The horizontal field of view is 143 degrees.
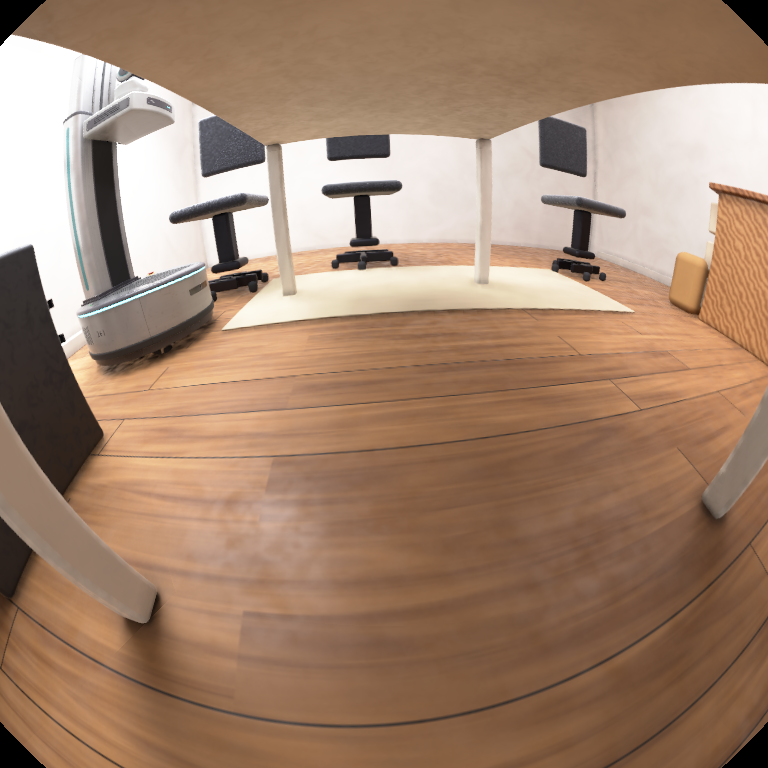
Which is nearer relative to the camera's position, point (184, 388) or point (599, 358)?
point (184, 388)

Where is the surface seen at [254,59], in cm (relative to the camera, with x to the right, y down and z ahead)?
(-23.1, -57.8, 29.1)

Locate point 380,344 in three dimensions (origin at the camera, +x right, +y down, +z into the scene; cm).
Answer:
(-0.9, -10.5, 81.8)

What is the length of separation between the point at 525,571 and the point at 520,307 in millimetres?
958

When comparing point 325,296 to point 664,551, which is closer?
point 664,551

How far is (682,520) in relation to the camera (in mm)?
281

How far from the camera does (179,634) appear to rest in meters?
0.214

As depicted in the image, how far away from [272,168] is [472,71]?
2.896 ft

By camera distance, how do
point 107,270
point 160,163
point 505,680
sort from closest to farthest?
point 505,680
point 107,270
point 160,163

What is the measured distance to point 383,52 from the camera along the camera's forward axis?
1.092ft

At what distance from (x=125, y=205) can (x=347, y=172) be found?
6.418ft

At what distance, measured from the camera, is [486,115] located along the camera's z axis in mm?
674

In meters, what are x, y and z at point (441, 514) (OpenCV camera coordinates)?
(0.075, 0.171, 0.375)

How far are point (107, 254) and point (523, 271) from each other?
2.073m

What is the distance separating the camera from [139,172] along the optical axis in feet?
4.536

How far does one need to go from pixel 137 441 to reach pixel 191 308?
56.3 cm

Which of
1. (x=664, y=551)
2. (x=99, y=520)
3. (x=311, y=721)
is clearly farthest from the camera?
(x=99, y=520)

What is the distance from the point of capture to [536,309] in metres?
1.054

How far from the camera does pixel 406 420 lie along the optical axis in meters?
0.545

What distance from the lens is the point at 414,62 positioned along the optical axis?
37.4 cm

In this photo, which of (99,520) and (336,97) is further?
(336,97)

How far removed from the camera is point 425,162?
2.411 metres

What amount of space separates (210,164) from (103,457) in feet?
5.617
